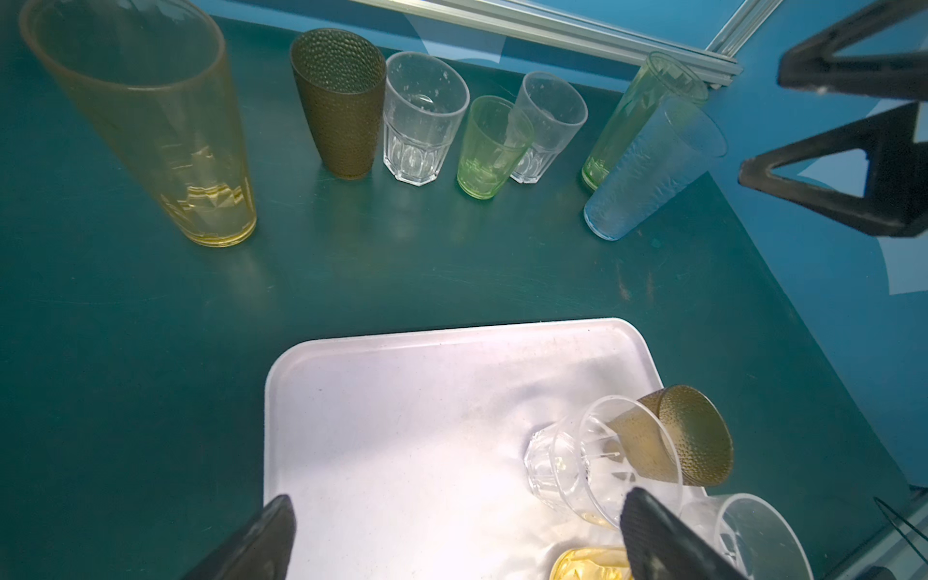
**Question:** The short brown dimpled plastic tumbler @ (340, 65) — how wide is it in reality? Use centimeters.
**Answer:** About 6.9 cm

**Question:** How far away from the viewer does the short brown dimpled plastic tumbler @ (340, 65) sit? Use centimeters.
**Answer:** About 29.7 cm

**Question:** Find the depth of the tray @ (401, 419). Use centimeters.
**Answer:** About 26.7 cm

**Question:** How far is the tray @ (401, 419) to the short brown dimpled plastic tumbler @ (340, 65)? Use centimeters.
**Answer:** About 30.2 cm

